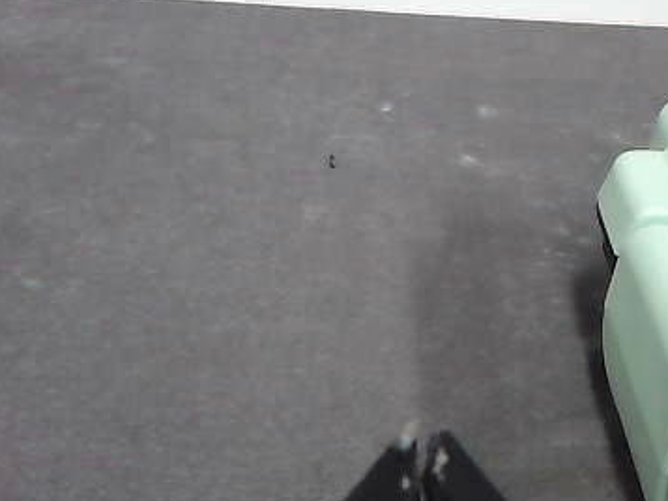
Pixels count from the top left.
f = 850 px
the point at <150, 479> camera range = 27.6 centimetres
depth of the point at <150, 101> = 52.7 centimetres
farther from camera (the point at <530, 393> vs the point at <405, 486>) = The point at <530, 393>
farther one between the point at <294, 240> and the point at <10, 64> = The point at <10, 64>
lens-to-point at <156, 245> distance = 39.1 centimetres
